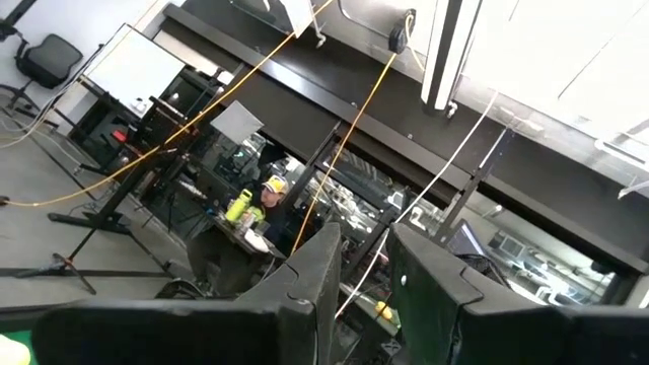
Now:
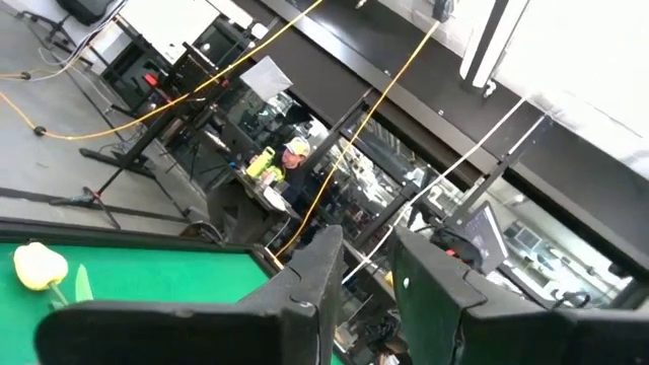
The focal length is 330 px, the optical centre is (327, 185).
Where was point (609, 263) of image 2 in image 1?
[591, 261]
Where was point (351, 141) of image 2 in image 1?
[327, 173]
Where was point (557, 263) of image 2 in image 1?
[543, 267]
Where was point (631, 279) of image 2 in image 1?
[613, 274]
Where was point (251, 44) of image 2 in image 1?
[220, 90]
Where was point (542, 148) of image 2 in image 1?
[508, 159]
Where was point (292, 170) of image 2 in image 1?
[272, 209]
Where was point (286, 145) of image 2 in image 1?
[264, 184]
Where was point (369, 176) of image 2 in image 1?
[350, 205]
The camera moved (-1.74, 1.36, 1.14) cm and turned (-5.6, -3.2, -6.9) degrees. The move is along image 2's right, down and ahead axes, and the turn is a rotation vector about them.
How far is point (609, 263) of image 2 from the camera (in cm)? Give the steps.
Same point in image 1: (591, 261)
Lens distortion: small
Without the rotation = (591, 261) rotated by (5.6, 3.2, 6.9) degrees = (606, 263)
Parallax in x = 606 − 609 = -3 px, too small to triangulate
Depth ≈ 317.0 cm
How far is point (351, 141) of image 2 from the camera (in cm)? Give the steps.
Same point in image 1: (327, 173)
Lens distortion: small
Without the rotation = (327, 173) rotated by (5.6, 3.2, 6.9) degrees = (349, 142)
Parallax in x = 349 − 351 = -2 px, too small to triangulate
Depth ≈ 362.5 cm
